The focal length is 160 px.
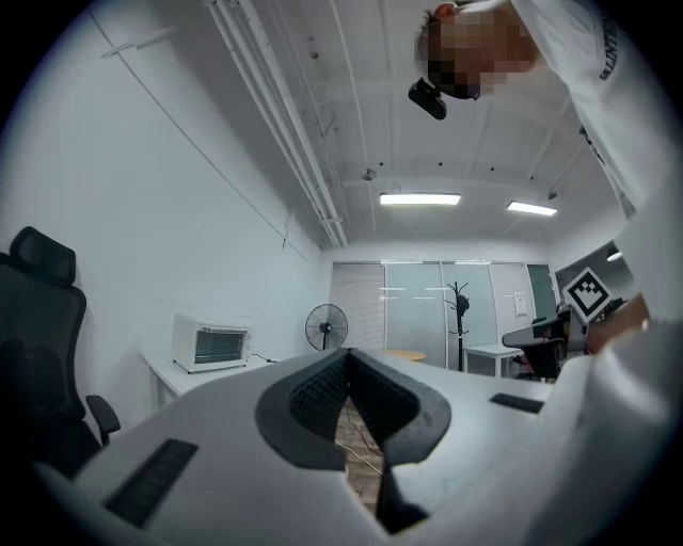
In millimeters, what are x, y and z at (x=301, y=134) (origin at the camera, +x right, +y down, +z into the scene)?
(-410, -1308, 1249)

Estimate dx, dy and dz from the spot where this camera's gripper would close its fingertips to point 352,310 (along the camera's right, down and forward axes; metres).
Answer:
(0.147, 0.685, 2.805)

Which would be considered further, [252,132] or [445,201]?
[445,201]

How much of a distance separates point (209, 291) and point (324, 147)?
6.909ft

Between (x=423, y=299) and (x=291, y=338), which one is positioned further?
(x=423, y=299)

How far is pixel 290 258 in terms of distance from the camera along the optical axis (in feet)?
7.360

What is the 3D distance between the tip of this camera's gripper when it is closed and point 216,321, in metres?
1.456

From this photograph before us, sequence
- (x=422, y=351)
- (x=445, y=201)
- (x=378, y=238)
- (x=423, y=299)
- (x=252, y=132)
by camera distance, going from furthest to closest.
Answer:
(x=378, y=238)
(x=423, y=299)
(x=422, y=351)
(x=445, y=201)
(x=252, y=132)

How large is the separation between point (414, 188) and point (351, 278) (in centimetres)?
212.8

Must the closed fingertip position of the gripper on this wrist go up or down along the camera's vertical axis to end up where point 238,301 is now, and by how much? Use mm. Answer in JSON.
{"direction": "down", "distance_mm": 227}

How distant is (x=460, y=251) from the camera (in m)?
2.873

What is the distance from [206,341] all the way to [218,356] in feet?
0.407

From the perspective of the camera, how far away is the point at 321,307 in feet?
8.464

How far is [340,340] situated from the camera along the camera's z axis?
2570 mm

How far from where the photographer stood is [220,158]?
1.008m

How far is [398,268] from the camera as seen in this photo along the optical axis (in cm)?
302.7

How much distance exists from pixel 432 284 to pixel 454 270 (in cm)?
54.5

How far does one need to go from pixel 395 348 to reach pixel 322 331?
4.193ft

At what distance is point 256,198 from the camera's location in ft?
5.018

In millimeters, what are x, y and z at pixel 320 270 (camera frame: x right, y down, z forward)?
(-484, -12, 3277)

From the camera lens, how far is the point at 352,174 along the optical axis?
8.924 ft

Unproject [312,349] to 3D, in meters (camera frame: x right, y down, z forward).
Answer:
(-0.600, 1.468, 2.807)

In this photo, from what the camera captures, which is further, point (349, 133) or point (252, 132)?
point (349, 133)

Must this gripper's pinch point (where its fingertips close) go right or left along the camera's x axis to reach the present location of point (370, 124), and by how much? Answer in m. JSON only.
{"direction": "right", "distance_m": 0.383}

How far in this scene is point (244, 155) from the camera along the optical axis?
1283 mm

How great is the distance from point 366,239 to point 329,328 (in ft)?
6.426

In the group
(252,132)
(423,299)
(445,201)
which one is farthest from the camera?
(423,299)
